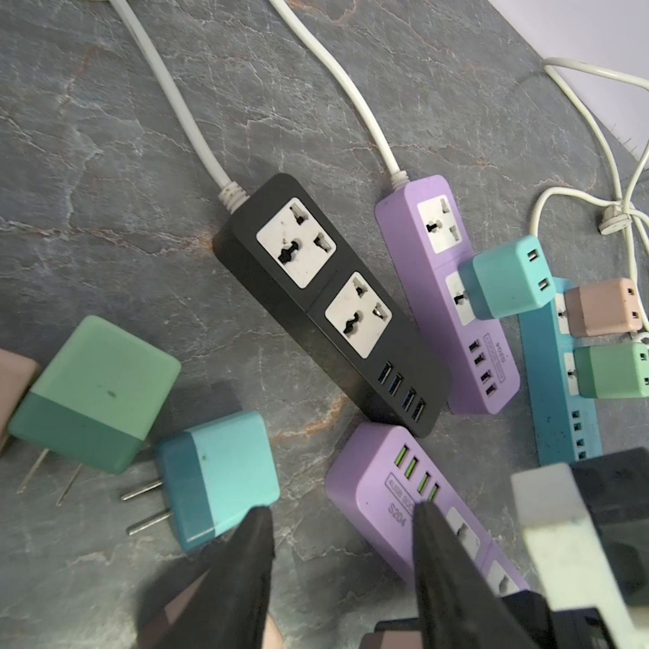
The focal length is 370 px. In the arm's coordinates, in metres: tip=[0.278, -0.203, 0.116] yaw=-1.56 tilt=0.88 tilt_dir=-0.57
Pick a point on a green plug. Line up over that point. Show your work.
Green plug: pixel (612, 368)
Where the gripper would land: (233, 483)
Offset right in the picture: about 0.294 m
Offset up in the picture: about 0.059 m
Picture right, in the arm's axes = (cos(yaw), sin(yaw)) = (cos(-1.56), sin(-1.56)) = (0.011, -1.000)
Picture up, in the arm's axes = (-sin(yaw), cos(yaw)) = (1.000, 0.011)
Move = offset right * picture right + offset up * picture up = 0.294 * (0.011, -1.000) + 0.059 * (1.000, 0.011) = (0.062, -0.293) m
Target = tip + move = (0.278, -0.203) + (0.062, -0.293) = (0.340, -0.496) m
Length of the move = sqrt(0.062^2 + (-0.293)^2) = 0.299 m
Lined up to begin with (within 0.02 m)? 0.299 >= 0.02, so no
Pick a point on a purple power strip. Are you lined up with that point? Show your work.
Purple power strip: pixel (417, 214)
Where the gripper would land: (233, 483)
Offset right in the picture: about 0.111 m
Offset up in the picture: about 0.146 m
Picture right, in the arm's axes = (cos(yaw), sin(yaw)) = (cos(-1.56), sin(-1.56)) = (0.011, -1.000)
Picture up, in the arm's axes = (-sin(yaw), cos(yaw)) = (1.000, 0.011)
Move = offset right * picture right + offset up * picture up = 0.111 * (0.011, -1.000) + 0.146 * (1.000, 0.011) = (0.147, -0.109) m
Target = tip + move = (0.278, -0.203) + (0.147, -0.109) = (0.425, -0.312) m
Length of the move = sqrt(0.147^2 + (-0.109)^2) = 0.183 m
Lined up (within 0.02 m)? 0.183 >= 0.02, so no
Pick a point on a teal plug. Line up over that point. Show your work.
Teal plug: pixel (508, 278)
Where the gripper would land: (233, 483)
Offset right in the picture: about 0.150 m
Offset up in the picture: about 0.102 m
Picture right, in the arm's axes = (cos(yaw), sin(yaw)) = (cos(-1.56), sin(-1.56)) = (0.011, -1.000)
Picture up, in the arm's axes = (-sin(yaw), cos(yaw)) = (1.000, 0.011)
Move = offset right * picture right + offset up * picture up = 0.150 * (0.011, -1.000) + 0.102 * (1.000, 0.011) = (0.104, -0.149) m
Target = tip + move = (0.278, -0.203) + (0.104, -0.149) = (0.382, -0.352) m
Length of the move = sqrt(0.104^2 + (-0.149)^2) = 0.182 m
Lined up to begin with (within 0.02 m)? 0.182 >= 0.02, so no
